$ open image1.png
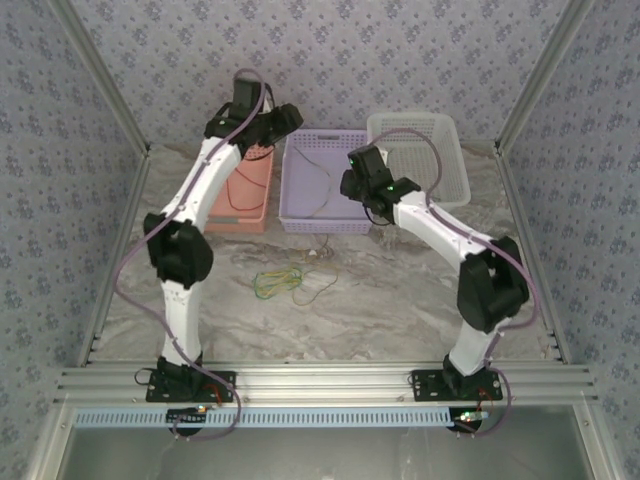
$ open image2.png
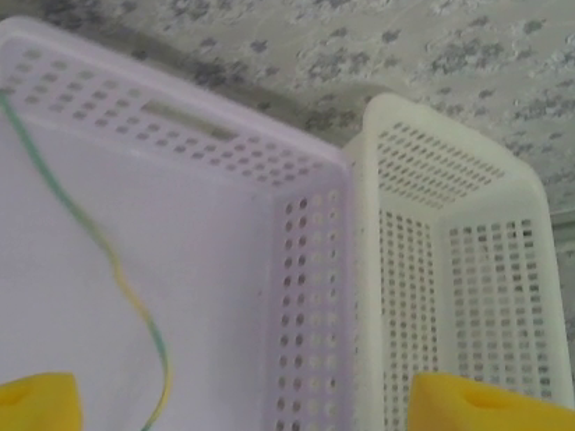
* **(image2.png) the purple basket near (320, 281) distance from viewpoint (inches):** 15.8
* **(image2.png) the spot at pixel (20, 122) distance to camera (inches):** 12.5
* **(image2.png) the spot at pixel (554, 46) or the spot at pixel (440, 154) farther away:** spot at pixel (440, 154)
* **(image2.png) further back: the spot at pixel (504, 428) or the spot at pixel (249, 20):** spot at pixel (249, 20)
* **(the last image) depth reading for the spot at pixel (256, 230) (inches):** 17.2
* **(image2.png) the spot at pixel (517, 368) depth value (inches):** 20.8
